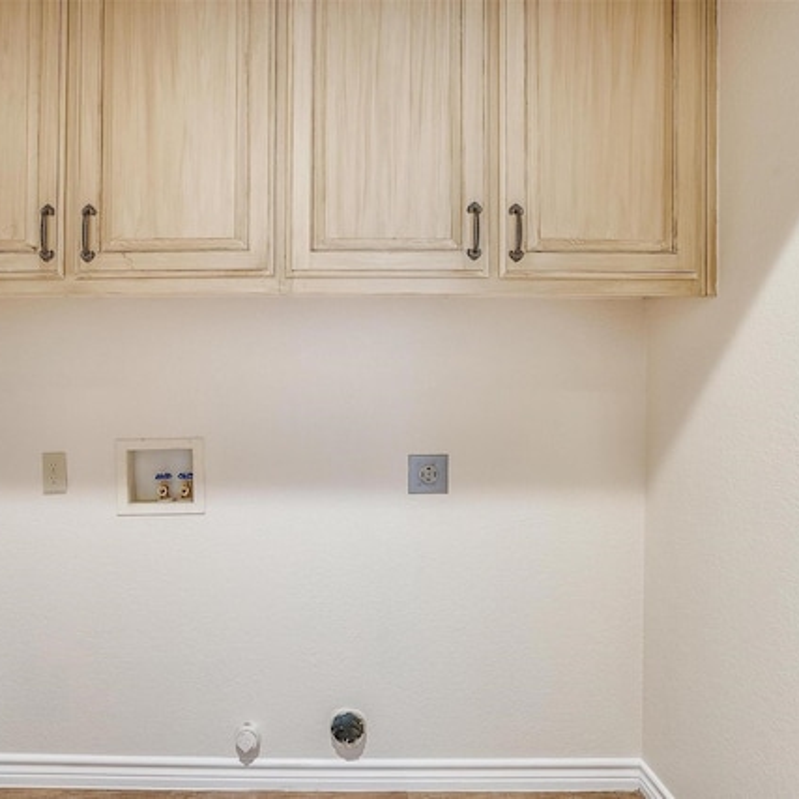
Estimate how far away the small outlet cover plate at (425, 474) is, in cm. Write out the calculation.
Edges: (407, 474), (448, 474)
Actual size ≈ 11.4 cm
Size in pixels = 448 − 407 = 41 px
Focal length ≈ 670 px
Distance from the camera = focal length × actual size ÷ size in pixels = 670 × 11.4 ÷ 41 = 186.3 cm
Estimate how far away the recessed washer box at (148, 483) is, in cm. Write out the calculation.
Edges: (116, 476), (203, 476)
Actual size ≈ 24.4 cm
Size in pixels = 203 − 116 = 87 px
Distance from the camera = focal length × actual size ÷ size in pixels = 670 × 24.4 ÷ 87 = 187.9 cm
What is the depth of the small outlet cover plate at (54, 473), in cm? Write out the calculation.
Edges: (54, 452), (55, 494)
Actual size ≈ 11.9 cm
Size in pixels = √((55 − 54)² + (494 − 452)²) = 42 px
Distance from the camera = focal length × actual size ÷ size in pixels = 670 × 11.9 ÷ 42 = 189.8 cm
